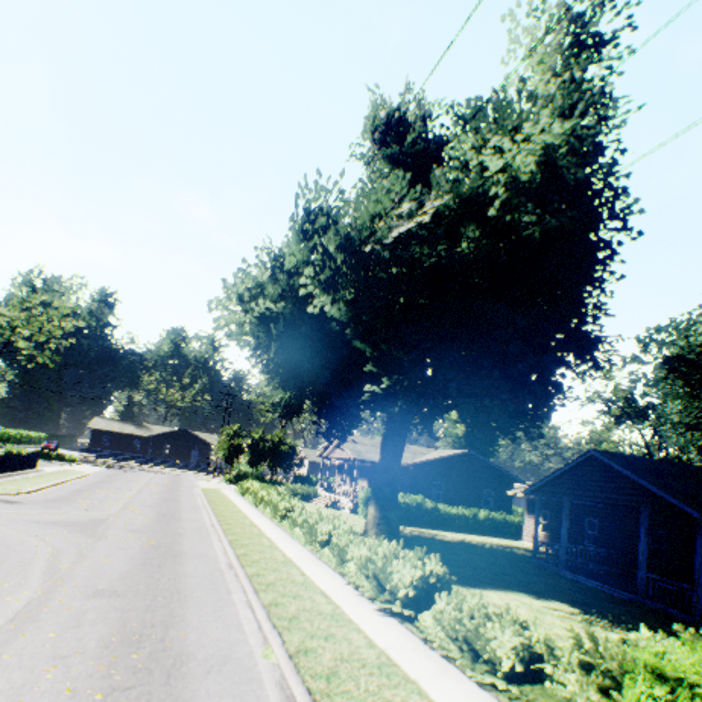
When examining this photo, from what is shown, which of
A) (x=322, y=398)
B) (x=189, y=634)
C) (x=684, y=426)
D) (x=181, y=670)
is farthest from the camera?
(x=684, y=426)

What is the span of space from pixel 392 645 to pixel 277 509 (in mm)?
16423

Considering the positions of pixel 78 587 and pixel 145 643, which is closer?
pixel 145 643

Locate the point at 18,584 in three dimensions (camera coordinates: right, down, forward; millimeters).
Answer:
(-6873, 4828, 9201)

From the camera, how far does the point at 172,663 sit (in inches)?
270

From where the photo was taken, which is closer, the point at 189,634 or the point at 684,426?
the point at 189,634

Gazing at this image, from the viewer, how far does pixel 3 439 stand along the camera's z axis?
62.9m

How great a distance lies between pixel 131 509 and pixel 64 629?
1604 cm

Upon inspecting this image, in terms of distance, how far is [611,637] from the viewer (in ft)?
24.1

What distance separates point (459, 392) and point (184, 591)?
14760mm

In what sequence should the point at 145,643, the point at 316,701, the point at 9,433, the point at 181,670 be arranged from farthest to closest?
1. the point at 9,433
2. the point at 145,643
3. the point at 181,670
4. the point at 316,701

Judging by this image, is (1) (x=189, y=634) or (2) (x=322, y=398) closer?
(1) (x=189, y=634)

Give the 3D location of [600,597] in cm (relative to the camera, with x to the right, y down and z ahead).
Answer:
(942, 940, 1810)

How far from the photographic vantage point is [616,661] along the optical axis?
6.60m

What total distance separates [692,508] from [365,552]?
11.1m

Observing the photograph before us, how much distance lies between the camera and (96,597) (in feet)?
30.0

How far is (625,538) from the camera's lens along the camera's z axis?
2617cm

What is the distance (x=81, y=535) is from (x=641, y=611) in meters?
19.2

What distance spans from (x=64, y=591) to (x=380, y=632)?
6.57 m

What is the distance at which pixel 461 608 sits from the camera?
31.3 feet

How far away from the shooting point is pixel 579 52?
760 inches

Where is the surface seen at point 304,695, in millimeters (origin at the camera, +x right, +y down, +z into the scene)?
(-652, 4844, 6329)

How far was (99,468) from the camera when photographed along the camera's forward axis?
46.3 meters
